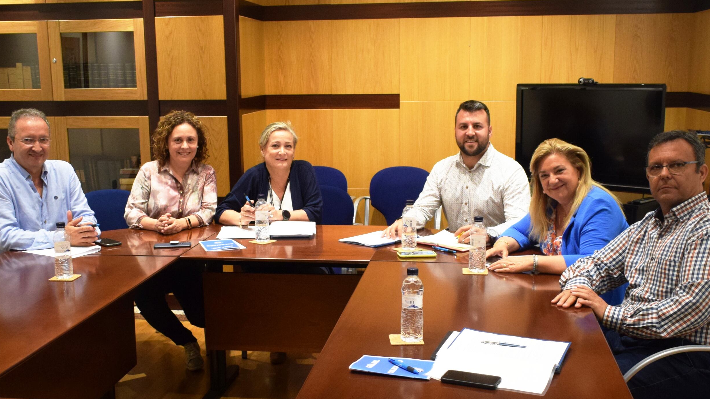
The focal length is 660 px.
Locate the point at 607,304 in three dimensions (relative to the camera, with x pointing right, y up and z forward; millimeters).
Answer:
(905, -375, 2360)

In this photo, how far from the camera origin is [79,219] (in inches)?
128

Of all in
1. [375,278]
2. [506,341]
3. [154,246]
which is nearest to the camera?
[506,341]

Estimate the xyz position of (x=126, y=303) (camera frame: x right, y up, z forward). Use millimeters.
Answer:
(-1094, -500, 3193)

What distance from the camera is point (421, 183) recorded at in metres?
4.68

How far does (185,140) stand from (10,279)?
1.34 metres

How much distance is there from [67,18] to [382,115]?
241cm

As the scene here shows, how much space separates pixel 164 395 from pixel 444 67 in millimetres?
3119

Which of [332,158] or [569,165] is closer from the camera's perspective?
[569,165]

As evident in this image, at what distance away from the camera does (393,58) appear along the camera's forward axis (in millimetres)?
5185

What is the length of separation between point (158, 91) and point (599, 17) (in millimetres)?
3253

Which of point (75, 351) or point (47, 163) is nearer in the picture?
point (75, 351)

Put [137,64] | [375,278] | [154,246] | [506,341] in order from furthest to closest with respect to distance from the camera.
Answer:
[137,64], [154,246], [375,278], [506,341]

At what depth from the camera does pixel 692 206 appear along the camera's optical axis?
7.17ft

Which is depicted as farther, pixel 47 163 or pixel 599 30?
pixel 599 30

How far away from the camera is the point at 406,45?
16.9ft

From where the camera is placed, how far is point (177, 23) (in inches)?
184

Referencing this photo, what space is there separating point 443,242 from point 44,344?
1797mm

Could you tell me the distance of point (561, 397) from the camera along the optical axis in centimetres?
157

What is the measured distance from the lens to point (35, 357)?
2.50 m

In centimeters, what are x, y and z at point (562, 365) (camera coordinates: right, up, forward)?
(55, -44, 176)

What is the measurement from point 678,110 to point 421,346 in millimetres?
3866

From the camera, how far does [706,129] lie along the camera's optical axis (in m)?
4.51
